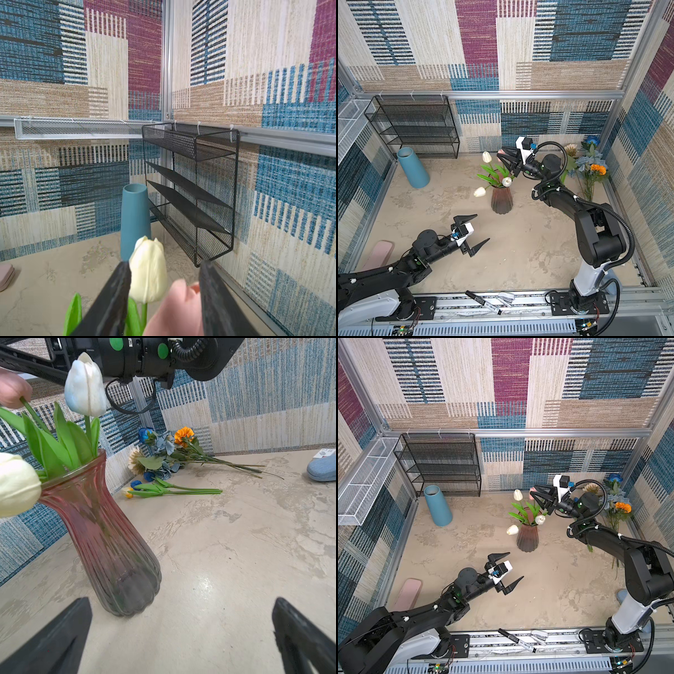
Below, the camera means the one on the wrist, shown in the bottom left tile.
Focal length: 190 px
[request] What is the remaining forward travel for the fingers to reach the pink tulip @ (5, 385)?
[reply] 17.9 centimetres.
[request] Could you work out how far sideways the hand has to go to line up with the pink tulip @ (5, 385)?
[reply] Left: 18.8 centimetres.
